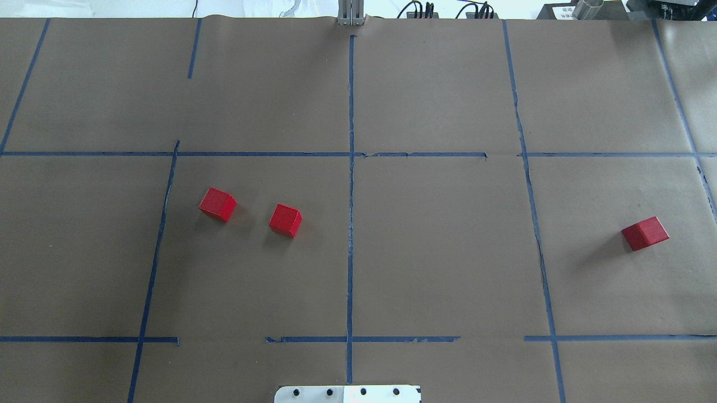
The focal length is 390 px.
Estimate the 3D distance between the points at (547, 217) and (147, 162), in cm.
89.7
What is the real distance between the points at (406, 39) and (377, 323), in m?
0.713
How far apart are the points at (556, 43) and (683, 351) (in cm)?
75.8
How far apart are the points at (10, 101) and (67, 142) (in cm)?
19.3
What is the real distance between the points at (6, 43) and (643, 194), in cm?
157.9
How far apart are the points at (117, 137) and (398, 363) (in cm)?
79.7
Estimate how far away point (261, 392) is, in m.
0.722
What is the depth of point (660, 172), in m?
0.892
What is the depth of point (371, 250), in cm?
82.0
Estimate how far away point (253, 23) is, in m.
1.032
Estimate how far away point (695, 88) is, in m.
0.974
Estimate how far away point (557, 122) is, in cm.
93.2
